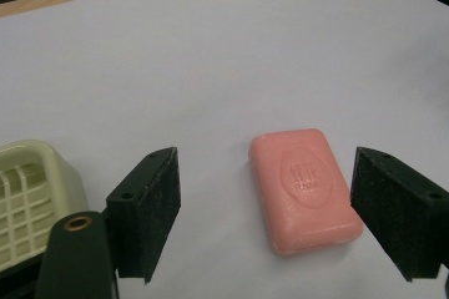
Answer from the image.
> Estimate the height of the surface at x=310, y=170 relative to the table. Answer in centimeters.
Approximately 2.8 cm
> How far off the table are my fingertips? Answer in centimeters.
Approximately 7.3 cm
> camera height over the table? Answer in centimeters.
Approximately 17.0 cm
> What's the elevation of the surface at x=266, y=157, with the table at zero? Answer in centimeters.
Approximately 2.7 cm
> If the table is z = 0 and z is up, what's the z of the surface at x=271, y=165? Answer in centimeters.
Approximately 2.8 cm
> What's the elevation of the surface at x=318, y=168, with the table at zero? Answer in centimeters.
Approximately 2.8 cm
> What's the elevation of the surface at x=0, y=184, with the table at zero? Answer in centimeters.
Approximately 1.6 cm
